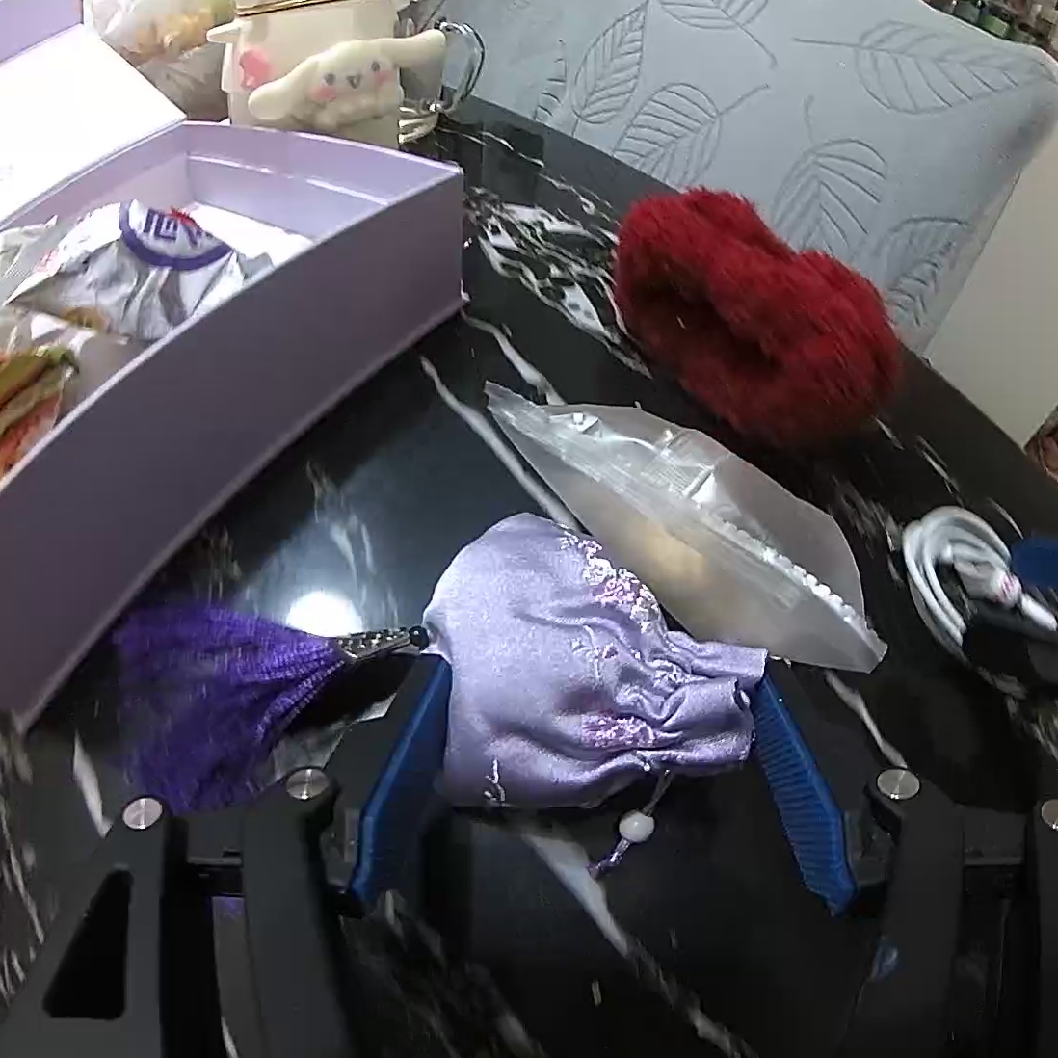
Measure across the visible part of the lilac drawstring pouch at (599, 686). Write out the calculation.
Actual size ≈ 5.1 cm
Opposite edges: (584, 535), (611, 794)
Size in pixels = √((611 − 584)² + (794 − 535)²) = 260 px
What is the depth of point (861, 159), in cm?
33.4
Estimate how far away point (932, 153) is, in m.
0.30
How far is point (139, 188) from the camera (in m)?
0.22
